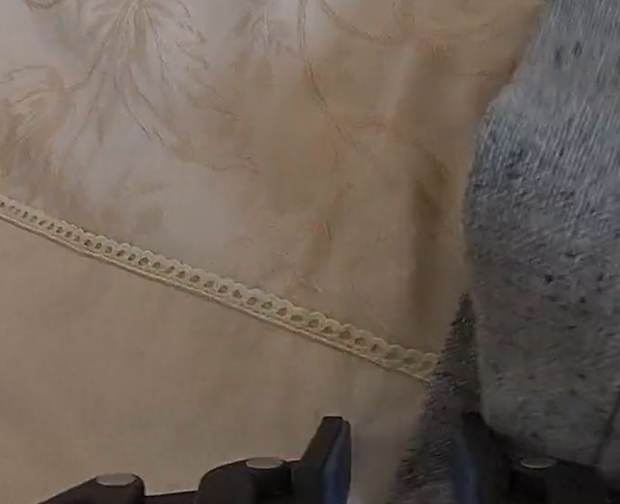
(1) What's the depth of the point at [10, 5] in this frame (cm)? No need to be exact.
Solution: 24 cm
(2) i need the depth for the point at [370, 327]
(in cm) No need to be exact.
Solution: 16 cm
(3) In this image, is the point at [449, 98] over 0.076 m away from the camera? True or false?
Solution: True
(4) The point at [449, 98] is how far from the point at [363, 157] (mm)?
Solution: 27 mm
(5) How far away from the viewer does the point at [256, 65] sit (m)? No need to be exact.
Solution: 0.19 m
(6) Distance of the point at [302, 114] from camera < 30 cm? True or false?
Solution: True
